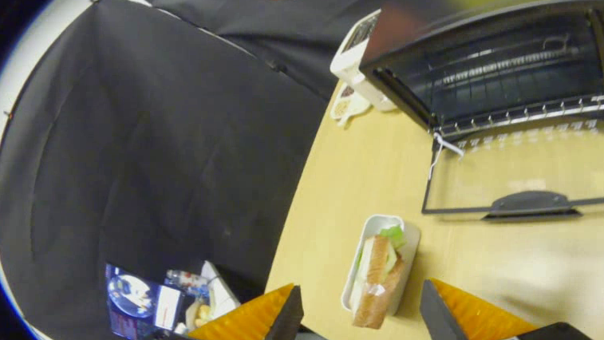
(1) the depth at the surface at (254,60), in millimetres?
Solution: roughly 928mm
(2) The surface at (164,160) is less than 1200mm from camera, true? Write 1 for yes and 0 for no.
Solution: 1
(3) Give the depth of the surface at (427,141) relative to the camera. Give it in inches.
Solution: roughly 14.9in
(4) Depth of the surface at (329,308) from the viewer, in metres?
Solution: roughly 0.351m
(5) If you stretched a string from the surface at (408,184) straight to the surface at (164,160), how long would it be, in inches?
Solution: roughly 33.3in
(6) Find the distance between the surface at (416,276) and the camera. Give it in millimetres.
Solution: roughly 268mm
